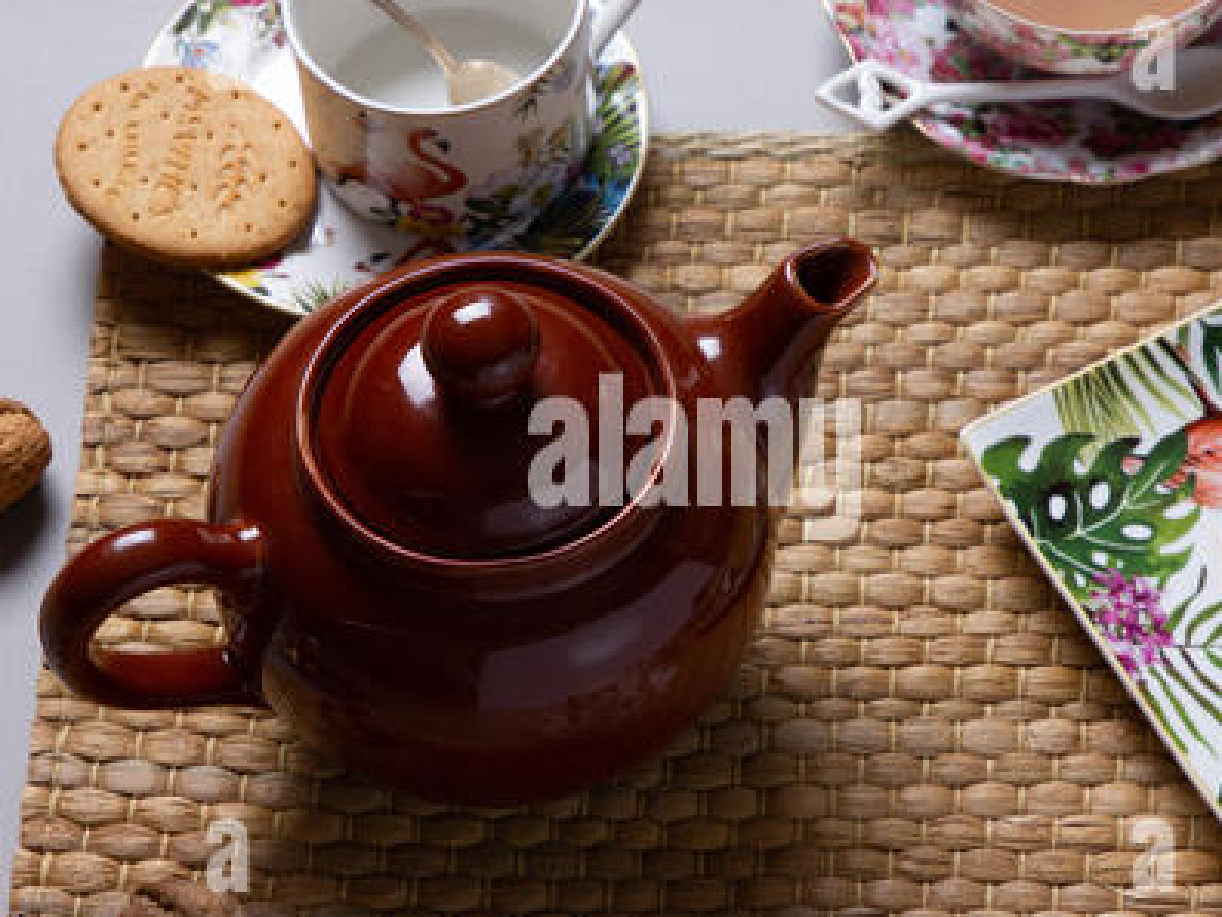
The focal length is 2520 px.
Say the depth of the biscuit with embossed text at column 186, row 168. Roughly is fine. About 0.75 m from the camera.
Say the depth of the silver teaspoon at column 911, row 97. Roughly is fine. About 0.76 m from the camera.
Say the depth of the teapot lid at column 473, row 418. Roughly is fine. About 0.57 m from the camera.
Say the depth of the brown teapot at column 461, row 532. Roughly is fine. About 0.57 m from the camera.
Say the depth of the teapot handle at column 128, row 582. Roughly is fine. About 0.59 m from the camera.
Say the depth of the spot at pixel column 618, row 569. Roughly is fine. About 0.60 m from the camera.
